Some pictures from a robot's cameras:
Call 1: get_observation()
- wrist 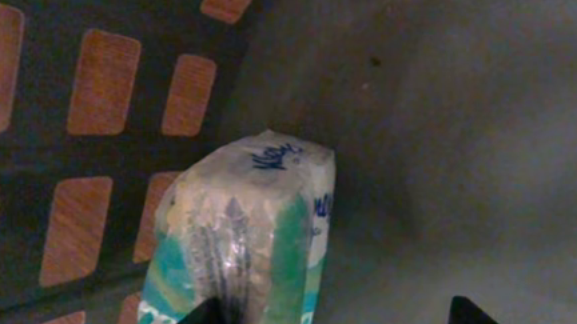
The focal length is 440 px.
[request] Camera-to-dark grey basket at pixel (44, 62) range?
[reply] 8.9 cm
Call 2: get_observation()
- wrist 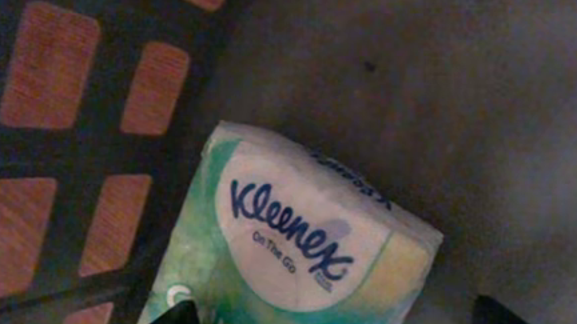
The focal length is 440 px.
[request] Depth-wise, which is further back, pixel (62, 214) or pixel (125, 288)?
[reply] pixel (125, 288)
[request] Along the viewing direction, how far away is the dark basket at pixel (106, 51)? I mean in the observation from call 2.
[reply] 9.2 cm
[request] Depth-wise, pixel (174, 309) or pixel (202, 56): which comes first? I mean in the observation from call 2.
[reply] pixel (174, 309)
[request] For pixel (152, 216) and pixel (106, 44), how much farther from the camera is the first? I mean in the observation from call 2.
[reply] 3.1 cm
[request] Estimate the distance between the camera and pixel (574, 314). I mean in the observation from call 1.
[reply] 9.5 cm
